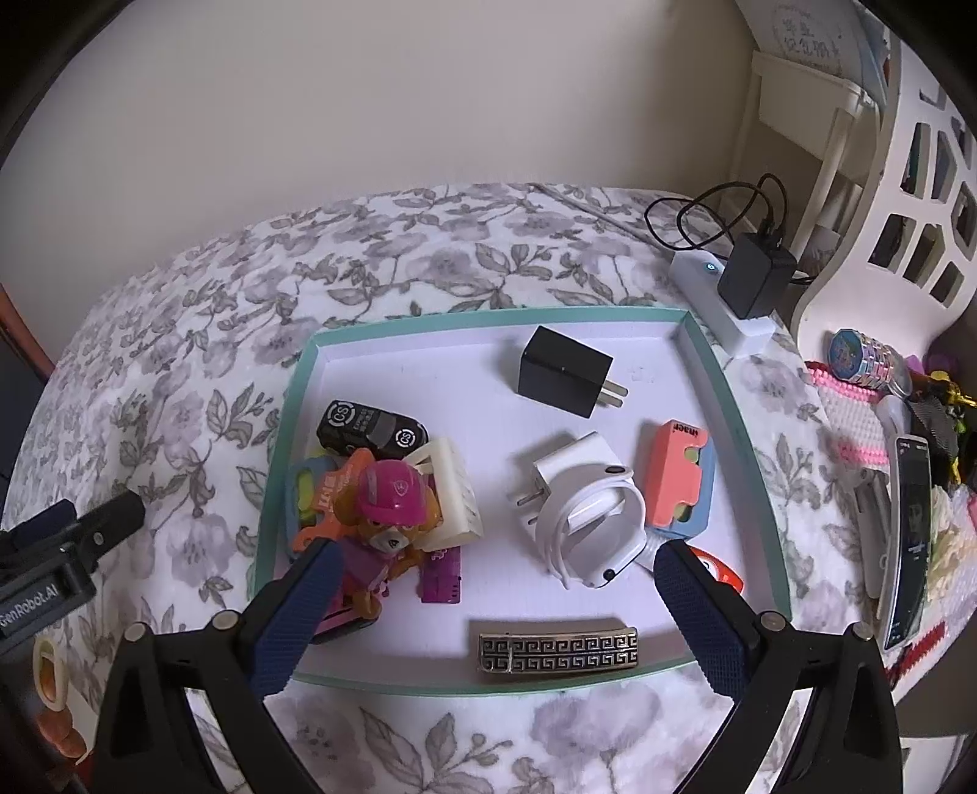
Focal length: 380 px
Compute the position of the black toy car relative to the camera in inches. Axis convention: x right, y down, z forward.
(-2.8, 0.0, 8.1)
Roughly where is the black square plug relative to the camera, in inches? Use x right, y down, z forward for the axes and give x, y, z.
(1.5, -1.3, 8.2)
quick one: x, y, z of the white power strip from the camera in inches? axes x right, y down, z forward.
(7.2, -3.8, 10.4)
